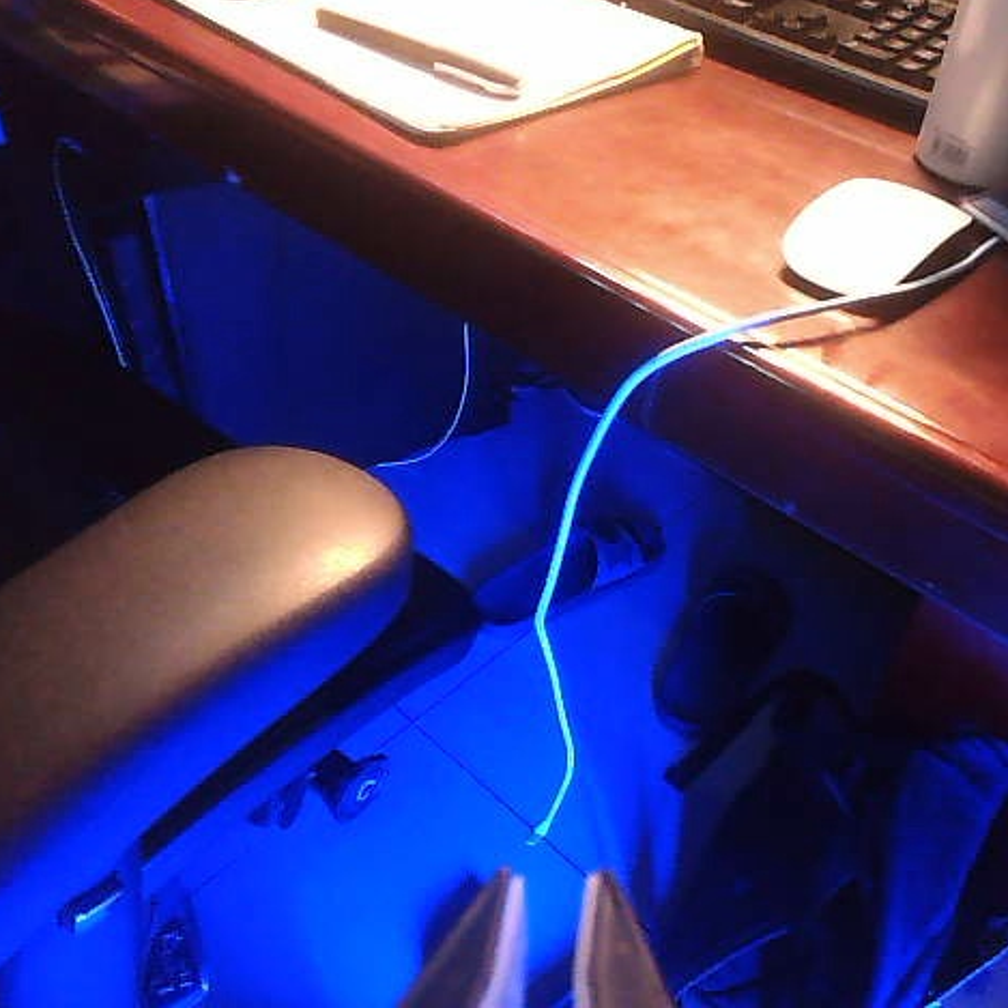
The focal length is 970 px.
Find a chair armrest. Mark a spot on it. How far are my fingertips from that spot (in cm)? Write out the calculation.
Where the fingertips would meet: pixel (554, 885), depth ≈ 9.5 cm
Chair armrest: pixel (157, 624), depth ≈ 30.4 cm
Forward = object depth - fingertip depth = 30.4 - 9.5 = 20.9 cm
Right of the fingertips ≈ -14.4 cm
Down from the fingertips ≈ 0.2 cm
Total distance = √(forward² + right² + down²) = √(20.9² + (-14.4)² + 0.2²) = 25.4 cm
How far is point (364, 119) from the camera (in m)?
0.48
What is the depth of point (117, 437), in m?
0.60
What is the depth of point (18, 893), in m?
0.26
